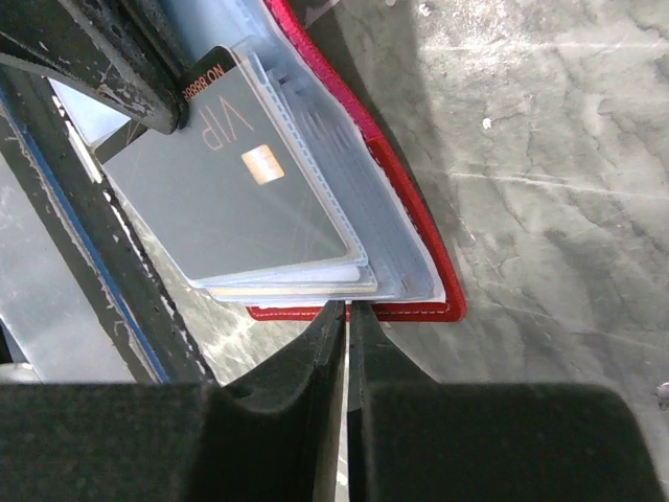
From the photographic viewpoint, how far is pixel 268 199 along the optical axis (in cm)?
11.7

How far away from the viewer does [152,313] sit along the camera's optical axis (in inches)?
11.14

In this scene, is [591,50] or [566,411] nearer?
[566,411]

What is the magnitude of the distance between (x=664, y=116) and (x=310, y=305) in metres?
0.11

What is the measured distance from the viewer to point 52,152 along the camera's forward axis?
276mm

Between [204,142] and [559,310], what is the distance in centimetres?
9.8

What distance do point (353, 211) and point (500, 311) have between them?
0.05 m

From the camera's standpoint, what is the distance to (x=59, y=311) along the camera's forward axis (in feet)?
1.37

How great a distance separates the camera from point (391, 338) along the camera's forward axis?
15.2 centimetres

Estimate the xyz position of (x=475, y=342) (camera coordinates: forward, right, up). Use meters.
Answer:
(0.130, 0.041, -0.027)

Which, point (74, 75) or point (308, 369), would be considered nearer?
point (308, 369)

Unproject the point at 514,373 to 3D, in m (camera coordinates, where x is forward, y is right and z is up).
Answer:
(0.125, 0.051, -0.035)

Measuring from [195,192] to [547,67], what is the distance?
0.313 ft

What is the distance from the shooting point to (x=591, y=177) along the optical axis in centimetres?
9.1

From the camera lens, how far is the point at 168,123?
112 mm

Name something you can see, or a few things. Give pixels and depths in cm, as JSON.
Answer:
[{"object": "grey card", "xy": [229, 200], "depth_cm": 12.6}]

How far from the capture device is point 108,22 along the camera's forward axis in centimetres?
9.3

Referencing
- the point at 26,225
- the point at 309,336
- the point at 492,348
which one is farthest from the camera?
the point at 26,225
